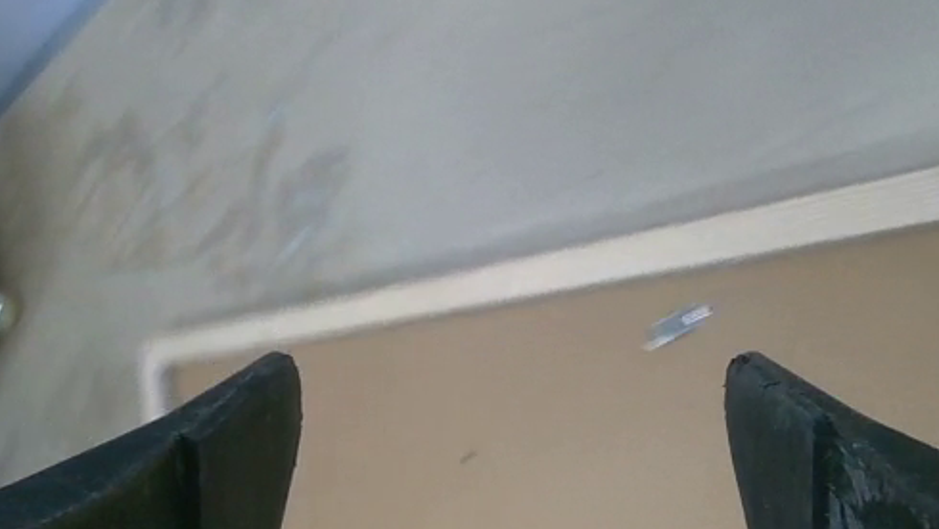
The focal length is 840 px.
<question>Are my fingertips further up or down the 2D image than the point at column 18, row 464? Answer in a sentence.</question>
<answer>In the 2D image, the fingertips appear further up.</answer>
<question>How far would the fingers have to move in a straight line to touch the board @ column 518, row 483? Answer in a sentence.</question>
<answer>Distance is 19.9 centimetres.</answer>
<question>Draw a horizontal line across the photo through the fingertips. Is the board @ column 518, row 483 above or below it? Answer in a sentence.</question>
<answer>The board @ column 518, row 483 appears below the fingertips in the photo.</answer>
